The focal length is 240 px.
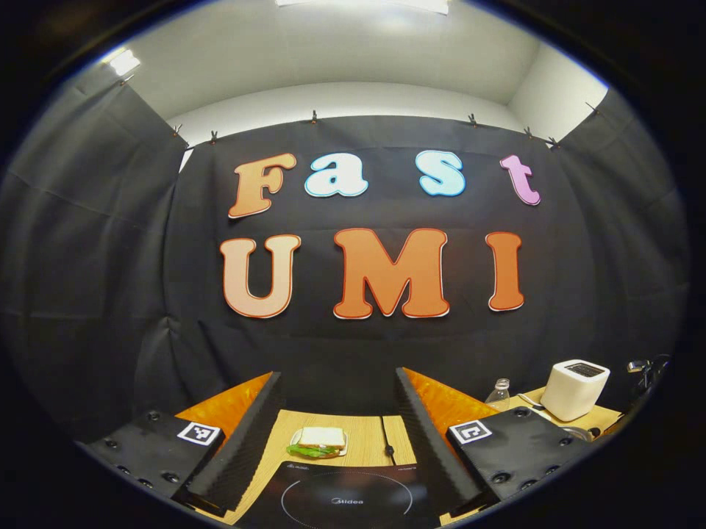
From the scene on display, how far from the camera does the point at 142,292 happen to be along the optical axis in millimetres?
584

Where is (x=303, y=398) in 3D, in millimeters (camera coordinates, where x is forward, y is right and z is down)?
(691, -164, 539)

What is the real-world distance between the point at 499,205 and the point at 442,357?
0.642 meters

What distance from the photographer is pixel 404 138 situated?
0.848m

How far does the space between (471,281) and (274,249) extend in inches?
26.32

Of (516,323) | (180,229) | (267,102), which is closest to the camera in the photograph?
(516,323)

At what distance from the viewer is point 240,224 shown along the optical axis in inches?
32.22

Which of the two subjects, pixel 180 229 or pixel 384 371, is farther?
pixel 180 229

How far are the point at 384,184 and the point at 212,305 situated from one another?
82.3 centimetres

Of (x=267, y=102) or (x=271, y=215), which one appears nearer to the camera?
(x=271, y=215)

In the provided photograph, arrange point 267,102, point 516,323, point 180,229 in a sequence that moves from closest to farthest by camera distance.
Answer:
point 516,323, point 180,229, point 267,102

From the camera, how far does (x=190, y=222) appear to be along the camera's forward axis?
0.816 metres

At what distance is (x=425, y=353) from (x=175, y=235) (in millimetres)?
1074

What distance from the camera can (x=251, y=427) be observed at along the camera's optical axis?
0.235 ft

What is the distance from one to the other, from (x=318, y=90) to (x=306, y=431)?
2604 mm

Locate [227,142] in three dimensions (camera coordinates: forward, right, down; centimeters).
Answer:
(96.5, -65.1, -74.8)

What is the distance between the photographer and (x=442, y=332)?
2.221 ft

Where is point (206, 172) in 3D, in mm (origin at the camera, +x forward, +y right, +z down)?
(898, -702, -518)

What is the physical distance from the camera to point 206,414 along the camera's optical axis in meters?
0.071

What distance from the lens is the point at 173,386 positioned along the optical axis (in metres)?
0.564

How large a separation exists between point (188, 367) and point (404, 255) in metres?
0.936

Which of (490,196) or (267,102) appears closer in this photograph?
(490,196)

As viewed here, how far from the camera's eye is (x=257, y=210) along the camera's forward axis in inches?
32.29
